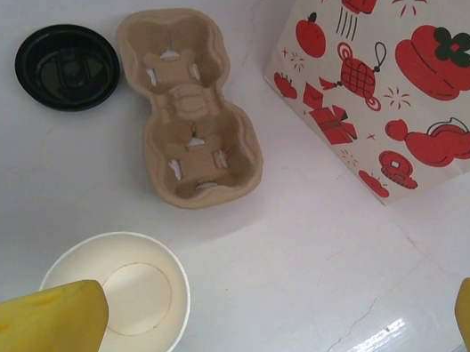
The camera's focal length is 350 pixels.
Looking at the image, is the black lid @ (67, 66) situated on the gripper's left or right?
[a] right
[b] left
b
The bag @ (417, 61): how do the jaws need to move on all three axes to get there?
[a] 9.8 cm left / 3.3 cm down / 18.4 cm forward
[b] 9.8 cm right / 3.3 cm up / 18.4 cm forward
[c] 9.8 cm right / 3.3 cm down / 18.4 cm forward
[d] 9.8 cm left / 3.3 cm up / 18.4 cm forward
b
